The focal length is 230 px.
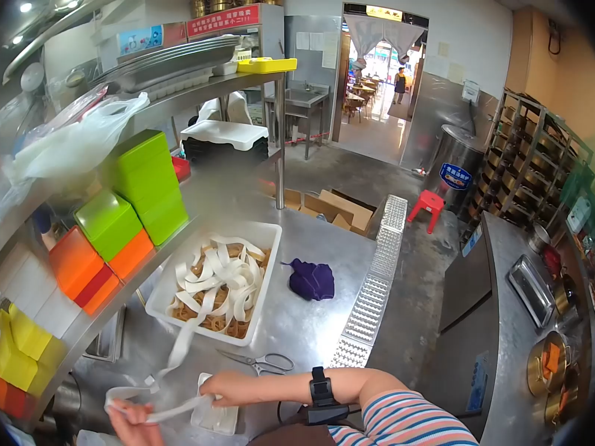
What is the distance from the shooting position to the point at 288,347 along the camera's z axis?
58.4cm

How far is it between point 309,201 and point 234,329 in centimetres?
129.7

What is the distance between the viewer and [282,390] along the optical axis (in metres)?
0.308

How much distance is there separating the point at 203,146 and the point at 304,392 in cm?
70.0

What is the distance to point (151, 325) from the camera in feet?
1.943

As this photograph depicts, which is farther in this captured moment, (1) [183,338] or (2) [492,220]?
(2) [492,220]

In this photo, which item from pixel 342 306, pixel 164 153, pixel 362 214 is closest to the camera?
pixel 164 153

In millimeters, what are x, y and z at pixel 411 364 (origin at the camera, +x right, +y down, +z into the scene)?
(776, 943, 1180)

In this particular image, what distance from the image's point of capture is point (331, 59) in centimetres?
230.3

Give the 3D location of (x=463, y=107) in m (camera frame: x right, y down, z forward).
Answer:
(2.046, -1.409, 1.991)

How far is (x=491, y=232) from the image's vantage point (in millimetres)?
959

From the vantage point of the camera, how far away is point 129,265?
1.269ft

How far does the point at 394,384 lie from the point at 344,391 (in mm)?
85

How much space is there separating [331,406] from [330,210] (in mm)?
1440

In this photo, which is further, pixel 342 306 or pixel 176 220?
pixel 342 306

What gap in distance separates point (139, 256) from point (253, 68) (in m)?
0.529

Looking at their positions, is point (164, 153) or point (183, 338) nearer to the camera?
point (164, 153)

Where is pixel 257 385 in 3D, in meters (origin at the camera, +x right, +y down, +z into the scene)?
(-0.068, 0.284, 0.323)

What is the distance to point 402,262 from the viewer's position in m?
1.795

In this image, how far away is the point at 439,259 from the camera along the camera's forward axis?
1.885 metres

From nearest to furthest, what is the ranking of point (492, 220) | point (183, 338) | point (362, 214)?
point (183, 338)
point (492, 220)
point (362, 214)

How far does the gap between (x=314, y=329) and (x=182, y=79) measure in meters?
0.732

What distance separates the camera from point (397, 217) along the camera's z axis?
85.25 inches
